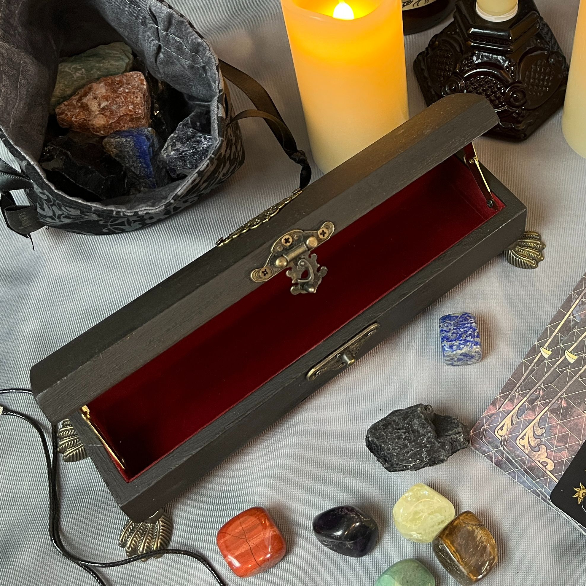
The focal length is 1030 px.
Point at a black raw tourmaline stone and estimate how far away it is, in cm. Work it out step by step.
Position in the image: (415, 439)
Edges: (366, 443), (469, 433)
Size in pixels = sqrt((469 - 366)**2 + (443 - 433)**2) = 103 px
Physical size ~ 4.2 cm
Depth = focal length * physical size / size in pixels = 1030 * 4.2 / 103 = 42.0 cm
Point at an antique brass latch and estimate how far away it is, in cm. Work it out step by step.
Position in the image: (296, 259)
Edges: (256, 282), (333, 228)
Size in pixels = sqrt((333 - 256)**2 + (282 - 228)**2) = 94 px
Physical size ~ 3.6 cm
Depth = focal length * physical size / size in pixels = 1030 * 3.6 / 94 = 39.4 cm
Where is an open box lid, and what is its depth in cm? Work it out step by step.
Position in the image: (248, 252)
Edges: (37, 399), (487, 100)
Size in pixels = sqrt((487 - 37)**2 + (399 - 100)**2) = 540 px
Physical size ~ 20.5 cm
Depth = focal length * physical size / size in pixels = 1030 * 20.5 / 540 = 39.1 cm
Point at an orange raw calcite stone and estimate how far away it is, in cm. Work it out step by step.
Position in the image: (108, 105)
Edges: (57, 119), (150, 95)
Size in pixels = sqrt((150 - 57)**2 + (119 - 95)**2) = 96 px
Physical size ~ 4.5 cm
Depth = focal length * physical size / size in pixels = 1030 * 4.5 / 96 = 48.3 cm
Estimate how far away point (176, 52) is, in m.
0.472
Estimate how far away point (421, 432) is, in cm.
41.6
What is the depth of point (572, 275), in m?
0.458
